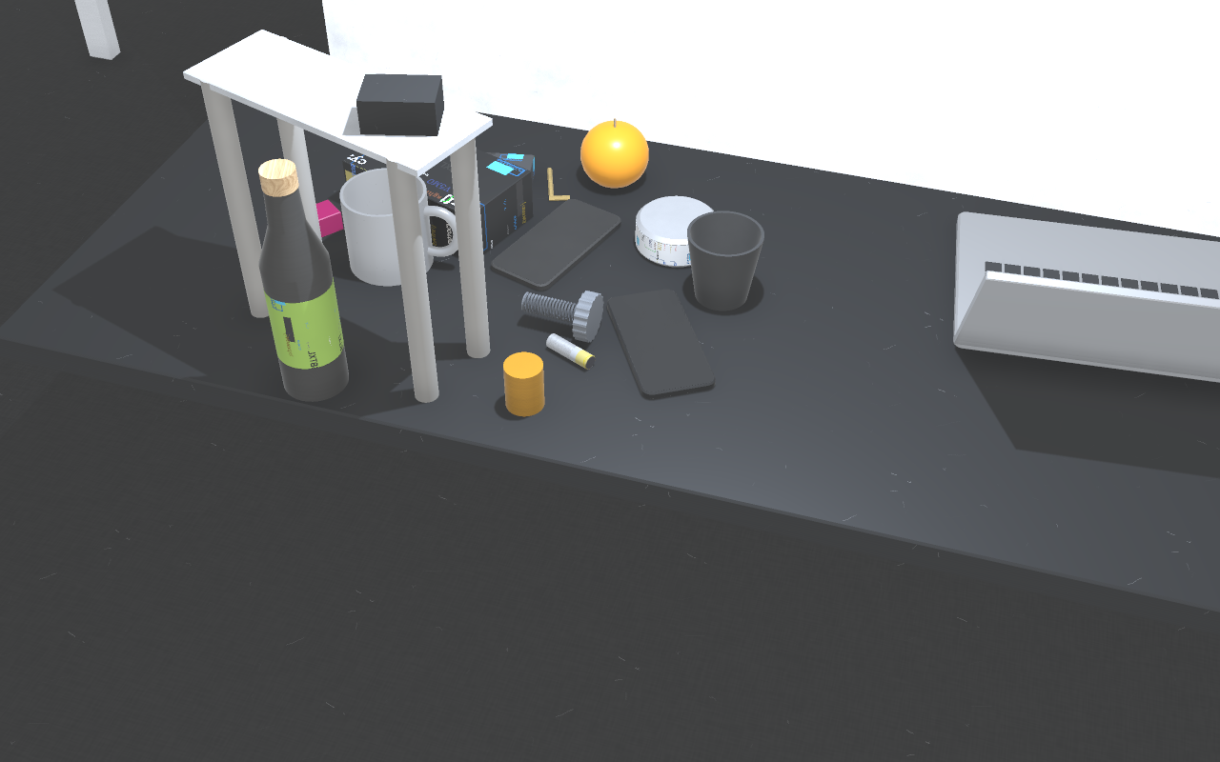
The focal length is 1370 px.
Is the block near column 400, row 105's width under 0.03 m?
no
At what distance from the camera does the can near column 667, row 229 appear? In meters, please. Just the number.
1.39
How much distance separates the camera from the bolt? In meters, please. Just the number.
1.30
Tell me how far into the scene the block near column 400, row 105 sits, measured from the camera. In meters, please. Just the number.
1.08
